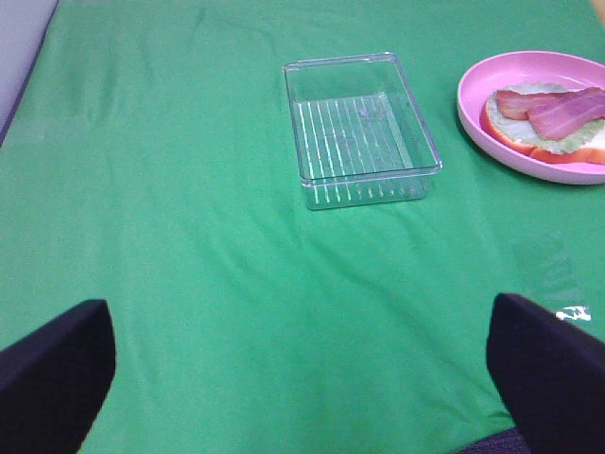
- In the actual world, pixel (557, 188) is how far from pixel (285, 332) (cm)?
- 30.9 cm.
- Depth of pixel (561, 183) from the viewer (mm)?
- 477 mm.
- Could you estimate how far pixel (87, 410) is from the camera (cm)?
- 10.6 cm.
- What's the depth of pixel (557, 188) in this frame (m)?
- 0.473 m.
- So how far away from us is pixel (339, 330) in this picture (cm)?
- 38.2 cm.
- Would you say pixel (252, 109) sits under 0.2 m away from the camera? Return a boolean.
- False
